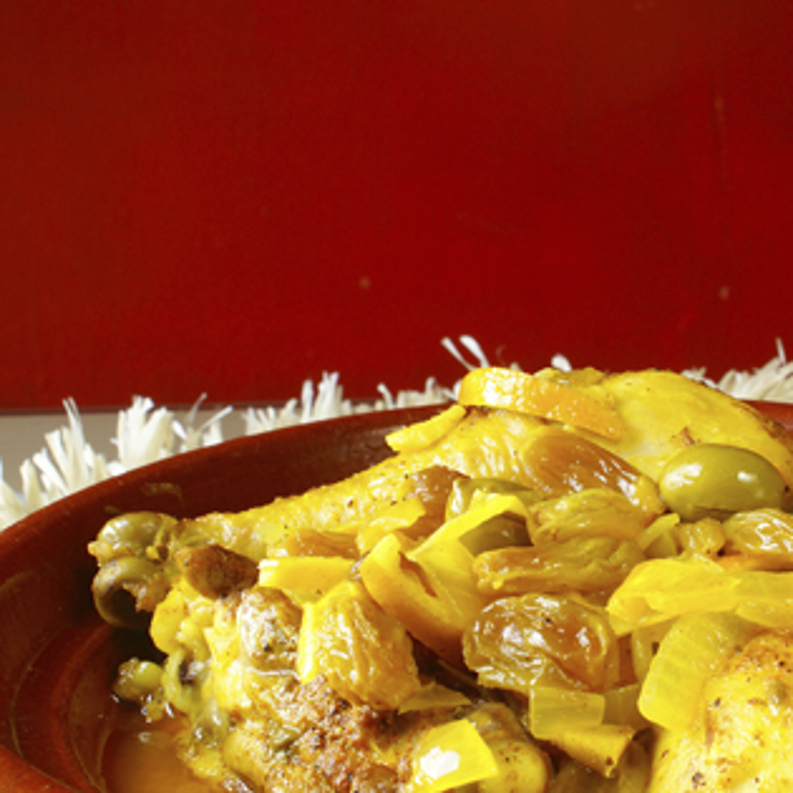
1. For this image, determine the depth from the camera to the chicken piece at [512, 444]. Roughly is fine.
444 millimeters.
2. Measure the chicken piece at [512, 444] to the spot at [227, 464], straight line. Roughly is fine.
103 millimeters.
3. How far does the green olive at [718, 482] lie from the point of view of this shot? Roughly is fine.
423 millimeters.
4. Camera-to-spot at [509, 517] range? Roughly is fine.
402 millimeters.
